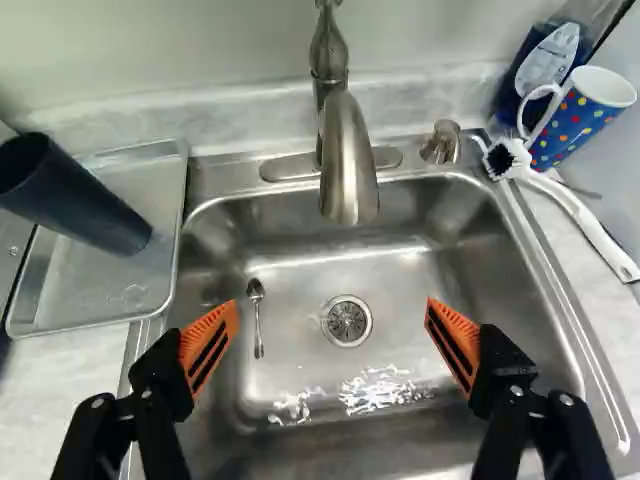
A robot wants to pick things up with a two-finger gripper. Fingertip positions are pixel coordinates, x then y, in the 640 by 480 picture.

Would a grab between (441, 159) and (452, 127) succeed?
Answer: Yes

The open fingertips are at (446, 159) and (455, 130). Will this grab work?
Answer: Yes

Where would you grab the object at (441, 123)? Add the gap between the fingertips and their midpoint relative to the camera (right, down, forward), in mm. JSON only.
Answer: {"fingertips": [[421, 134], [465, 151]], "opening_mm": 80, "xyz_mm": [199, -192, 423]}

